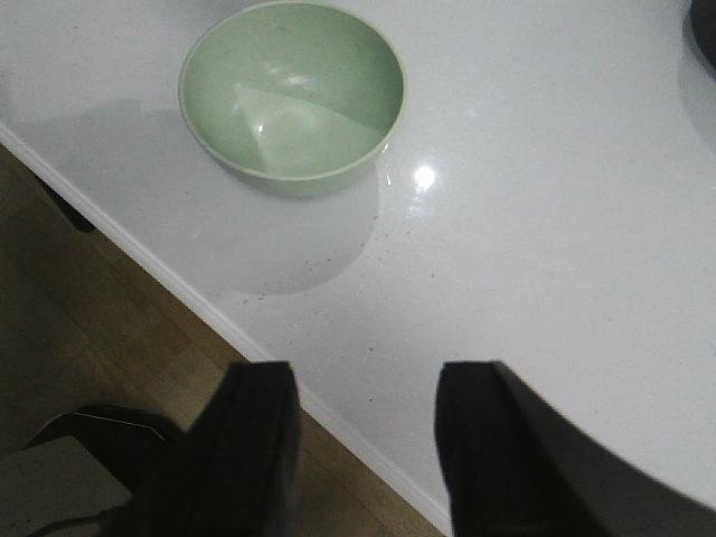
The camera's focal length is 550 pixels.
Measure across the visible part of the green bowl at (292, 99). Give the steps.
True span ≈ 12.5 cm
Edge pixels: (201, 39), (380, 142)
Span in the image = sqrt((380 - 201)^2 + (142 - 39)^2) = 207 px
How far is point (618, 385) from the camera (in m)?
0.324
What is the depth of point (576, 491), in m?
0.071
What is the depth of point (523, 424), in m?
0.087
